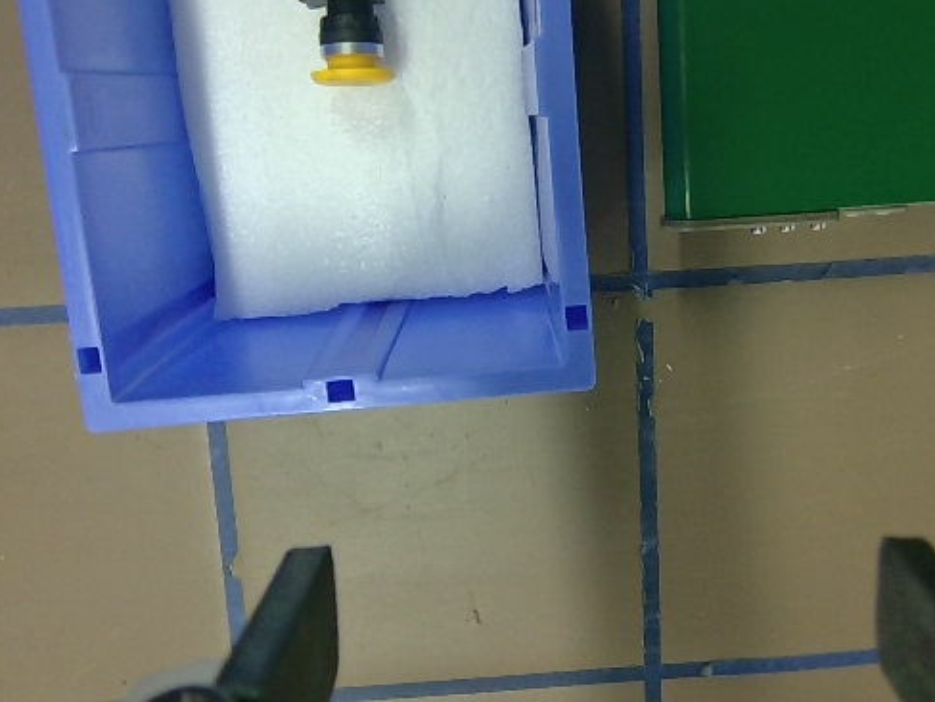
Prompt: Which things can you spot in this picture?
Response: I can see a blue plastic bin with white foam and a yellow-topped black part in it, a green object, blue lines on a tan surface, and dark gripper fingers at the bottom.

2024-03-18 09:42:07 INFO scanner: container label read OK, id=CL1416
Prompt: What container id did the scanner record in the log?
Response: The scanner recorded the container id CL1416.

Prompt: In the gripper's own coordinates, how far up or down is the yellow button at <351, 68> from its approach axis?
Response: Nudge it 112 millimeters up.

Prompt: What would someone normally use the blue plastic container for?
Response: Storing or carrying things

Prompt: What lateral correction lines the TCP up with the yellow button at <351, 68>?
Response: About 95 millimeters to the left.

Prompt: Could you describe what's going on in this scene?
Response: The camera looks down at a tan surface marked with a grid of blue lines. A blue plastic bin lined with white foam holds a black part with a yellow cap, and a flat green object sits to its right. Dark gripper fingers poke into view along the bottom and right edges.

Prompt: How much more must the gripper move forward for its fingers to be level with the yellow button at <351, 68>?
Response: Estimated 261 millimeters.

